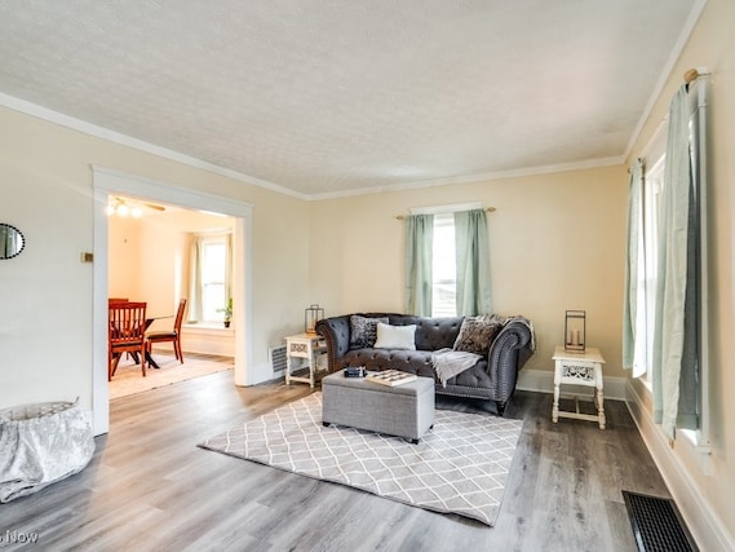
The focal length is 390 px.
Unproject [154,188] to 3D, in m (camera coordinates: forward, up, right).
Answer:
(3.82, 0.84, -2.03)

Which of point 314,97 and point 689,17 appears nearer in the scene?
point 689,17

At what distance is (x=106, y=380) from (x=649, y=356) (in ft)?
14.7

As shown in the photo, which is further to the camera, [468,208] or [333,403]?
[468,208]

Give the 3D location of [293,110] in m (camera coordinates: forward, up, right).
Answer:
(3.04, 1.27, -0.56)

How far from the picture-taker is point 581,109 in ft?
9.77

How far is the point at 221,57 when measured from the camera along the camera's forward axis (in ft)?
7.64

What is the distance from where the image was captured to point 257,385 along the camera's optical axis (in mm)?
4918

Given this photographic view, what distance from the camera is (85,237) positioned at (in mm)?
3300

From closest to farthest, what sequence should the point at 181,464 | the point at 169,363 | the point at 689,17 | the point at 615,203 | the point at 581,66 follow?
the point at 689,17
the point at 581,66
the point at 181,464
the point at 615,203
the point at 169,363

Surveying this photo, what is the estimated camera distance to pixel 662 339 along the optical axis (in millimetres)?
2007

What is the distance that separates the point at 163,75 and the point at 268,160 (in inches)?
69.5

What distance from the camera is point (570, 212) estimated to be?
14.3 ft

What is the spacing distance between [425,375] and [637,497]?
6.52ft

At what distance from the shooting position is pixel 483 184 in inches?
189

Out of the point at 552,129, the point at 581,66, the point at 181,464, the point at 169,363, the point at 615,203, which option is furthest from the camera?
the point at 169,363

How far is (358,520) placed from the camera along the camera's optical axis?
212 cm

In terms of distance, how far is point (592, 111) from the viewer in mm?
3024

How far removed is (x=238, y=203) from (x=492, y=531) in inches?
164

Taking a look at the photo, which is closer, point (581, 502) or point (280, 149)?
point (581, 502)

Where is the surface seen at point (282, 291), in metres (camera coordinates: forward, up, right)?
(5.49, -0.22, -1.18)

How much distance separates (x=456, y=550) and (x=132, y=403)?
3.73 metres

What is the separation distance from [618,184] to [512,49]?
2.72 meters
